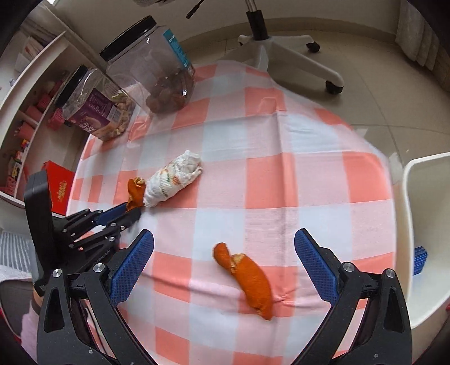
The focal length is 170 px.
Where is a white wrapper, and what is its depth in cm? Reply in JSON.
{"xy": [183, 170], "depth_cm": 19.2}
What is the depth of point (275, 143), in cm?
18.1
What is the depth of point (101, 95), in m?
0.225
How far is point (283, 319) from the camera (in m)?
0.122
